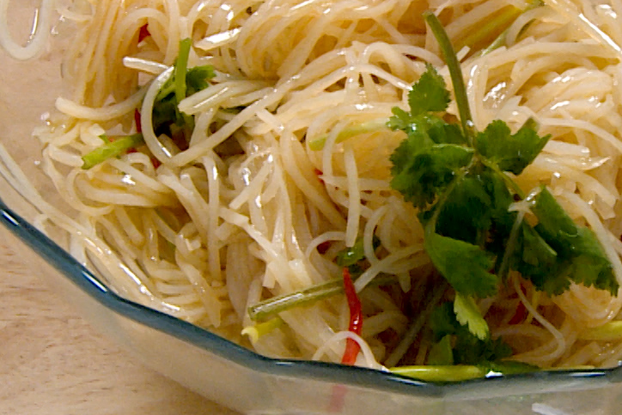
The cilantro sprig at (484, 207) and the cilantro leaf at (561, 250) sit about 18 millimetres from each other.
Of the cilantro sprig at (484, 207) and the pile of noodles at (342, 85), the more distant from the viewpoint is the pile of noodles.
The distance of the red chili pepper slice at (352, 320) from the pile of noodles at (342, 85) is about 62 millimetres.
